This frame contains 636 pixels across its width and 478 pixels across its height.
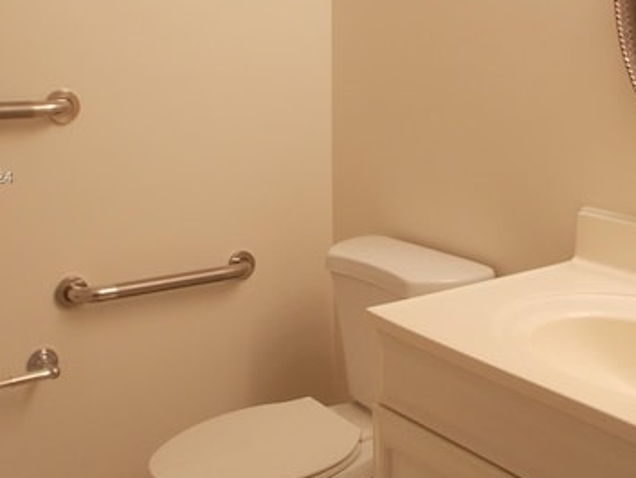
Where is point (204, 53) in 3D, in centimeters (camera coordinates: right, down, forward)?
(-27, -44, 200)

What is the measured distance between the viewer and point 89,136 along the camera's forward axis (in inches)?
74.9

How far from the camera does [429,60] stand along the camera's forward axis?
6.13ft

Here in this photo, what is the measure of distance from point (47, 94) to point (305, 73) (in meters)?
0.64

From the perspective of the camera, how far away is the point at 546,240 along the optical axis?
5.43 ft

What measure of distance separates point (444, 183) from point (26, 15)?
95cm

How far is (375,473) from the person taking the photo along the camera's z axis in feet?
4.60

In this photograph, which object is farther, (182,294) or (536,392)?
(182,294)

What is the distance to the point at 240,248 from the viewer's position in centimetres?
216

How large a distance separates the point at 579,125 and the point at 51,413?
131cm

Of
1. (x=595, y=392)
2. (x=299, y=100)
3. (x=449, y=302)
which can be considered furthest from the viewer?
(x=299, y=100)

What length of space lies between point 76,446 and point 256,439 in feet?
1.69

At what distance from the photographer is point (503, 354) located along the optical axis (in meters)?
1.15

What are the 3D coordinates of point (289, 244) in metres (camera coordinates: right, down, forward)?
(-0.07, 0.01, 2.24)

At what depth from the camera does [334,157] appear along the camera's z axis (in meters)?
2.24

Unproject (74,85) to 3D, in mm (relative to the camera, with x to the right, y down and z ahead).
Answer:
(-527, -333, 1865)

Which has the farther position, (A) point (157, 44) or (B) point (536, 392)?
(A) point (157, 44)

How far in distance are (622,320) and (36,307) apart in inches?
49.0

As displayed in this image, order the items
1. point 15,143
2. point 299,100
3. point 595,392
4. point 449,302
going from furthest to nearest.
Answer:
point 299,100 > point 15,143 > point 449,302 > point 595,392

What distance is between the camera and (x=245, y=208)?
7.03 ft

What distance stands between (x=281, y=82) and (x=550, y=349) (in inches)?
43.1

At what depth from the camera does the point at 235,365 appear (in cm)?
222

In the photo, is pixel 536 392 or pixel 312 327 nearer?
pixel 536 392
